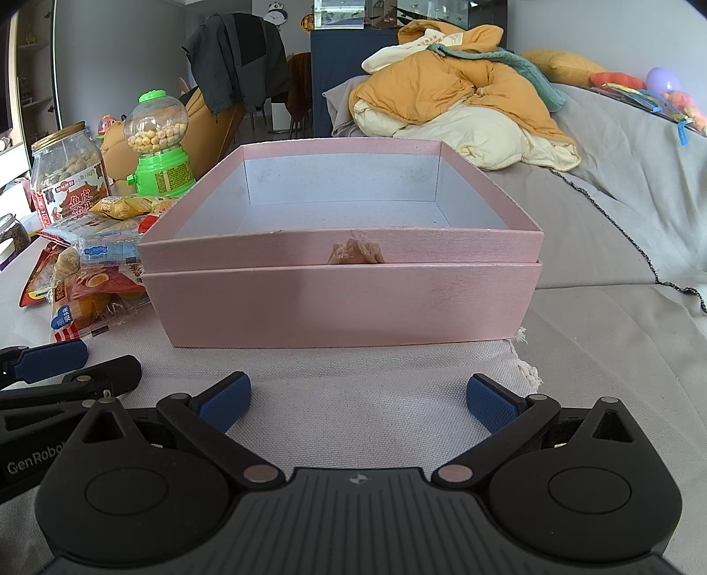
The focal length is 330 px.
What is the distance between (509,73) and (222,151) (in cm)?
134.7

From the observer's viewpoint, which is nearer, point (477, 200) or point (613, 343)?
point (477, 200)

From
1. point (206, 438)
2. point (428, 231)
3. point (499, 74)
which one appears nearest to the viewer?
point (206, 438)

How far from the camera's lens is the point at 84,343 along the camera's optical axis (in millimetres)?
159

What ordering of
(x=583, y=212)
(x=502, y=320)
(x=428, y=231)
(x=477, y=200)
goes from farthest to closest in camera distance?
(x=583, y=212)
(x=477, y=200)
(x=502, y=320)
(x=428, y=231)

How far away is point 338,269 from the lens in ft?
0.412

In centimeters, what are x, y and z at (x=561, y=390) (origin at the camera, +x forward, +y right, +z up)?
(22.0, 16.2, -7.3)

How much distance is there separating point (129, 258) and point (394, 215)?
0.211 meters

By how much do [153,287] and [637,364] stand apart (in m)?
0.386

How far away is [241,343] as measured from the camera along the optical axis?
153 millimetres

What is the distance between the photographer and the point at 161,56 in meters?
2.636

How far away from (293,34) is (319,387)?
5.032 meters

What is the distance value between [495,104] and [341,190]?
62.3cm

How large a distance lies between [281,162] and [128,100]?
366.0 centimetres

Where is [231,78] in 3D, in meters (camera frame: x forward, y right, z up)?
(1.036, -0.512, 0.887)

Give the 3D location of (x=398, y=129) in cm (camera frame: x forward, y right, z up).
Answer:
(86.9, 11.7, 49.5)

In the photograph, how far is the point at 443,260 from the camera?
130mm

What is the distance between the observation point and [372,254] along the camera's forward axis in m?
0.127

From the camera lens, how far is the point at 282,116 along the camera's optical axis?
307.2cm

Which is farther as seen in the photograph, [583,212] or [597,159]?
[597,159]

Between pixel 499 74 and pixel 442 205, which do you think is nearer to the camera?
pixel 442 205

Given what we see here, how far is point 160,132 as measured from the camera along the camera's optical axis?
0.291m

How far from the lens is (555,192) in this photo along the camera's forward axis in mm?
567
